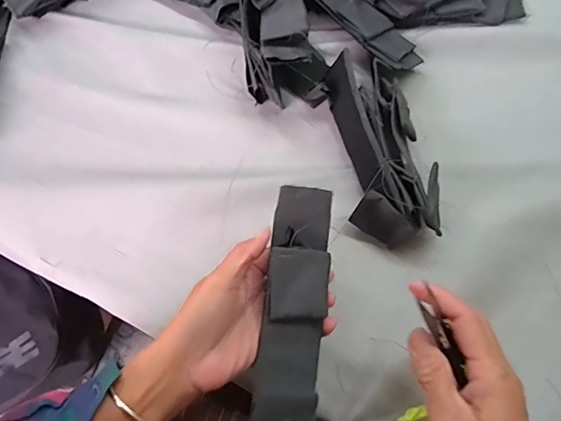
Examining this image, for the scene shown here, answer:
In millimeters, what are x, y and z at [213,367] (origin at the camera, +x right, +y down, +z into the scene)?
(-47, 111, 328)

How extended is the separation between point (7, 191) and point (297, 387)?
0.338 m

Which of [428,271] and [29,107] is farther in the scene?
[29,107]

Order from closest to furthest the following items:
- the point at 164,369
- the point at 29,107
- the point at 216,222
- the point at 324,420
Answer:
1. the point at 164,369
2. the point at 324,420
3. the point at 216,222
4. the point at 29,107

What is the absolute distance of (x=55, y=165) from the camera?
0.468m

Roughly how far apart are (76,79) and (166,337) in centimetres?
33.5

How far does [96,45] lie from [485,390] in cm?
51.6

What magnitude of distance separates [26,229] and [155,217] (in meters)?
0.123

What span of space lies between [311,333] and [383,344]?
3.22 inches

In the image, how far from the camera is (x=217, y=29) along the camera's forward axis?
1.691 feet

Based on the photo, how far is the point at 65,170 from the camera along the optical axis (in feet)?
1.533

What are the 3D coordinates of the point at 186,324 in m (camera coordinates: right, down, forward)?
(-0.066, 0.080, 0.323)

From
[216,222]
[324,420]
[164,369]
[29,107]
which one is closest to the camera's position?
[164,369]

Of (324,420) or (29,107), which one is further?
(29,107)

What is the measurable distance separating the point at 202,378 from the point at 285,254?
0.105 m

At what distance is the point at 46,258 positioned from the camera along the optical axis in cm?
44.0

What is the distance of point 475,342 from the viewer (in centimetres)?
28.0

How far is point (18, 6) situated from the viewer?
20.41 inches

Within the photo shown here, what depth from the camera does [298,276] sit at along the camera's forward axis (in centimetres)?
34.5

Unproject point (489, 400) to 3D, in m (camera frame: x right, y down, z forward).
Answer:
(0.120, 0.109, 0.260)

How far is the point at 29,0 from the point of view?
0.519 metres

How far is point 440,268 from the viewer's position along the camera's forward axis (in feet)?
1.343
